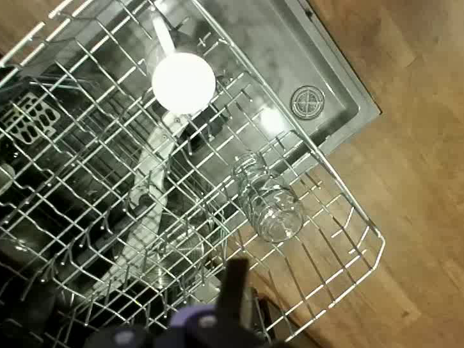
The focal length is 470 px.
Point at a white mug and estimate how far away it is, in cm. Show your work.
Position in the image: (182, 72)
Endpoints: (157, 64), (209, 65)
Span in pixels = √((209 - 157)² + (65 - 64)²) = 52 px
Physical span ≈ 6.5 cm
Distance from the camera = focal length · physical span / span in pixels = 470 · 6.5 / 52 = 58.8 cm
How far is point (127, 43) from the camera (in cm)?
70.1
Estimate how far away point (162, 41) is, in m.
0.58
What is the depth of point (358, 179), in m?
1.54
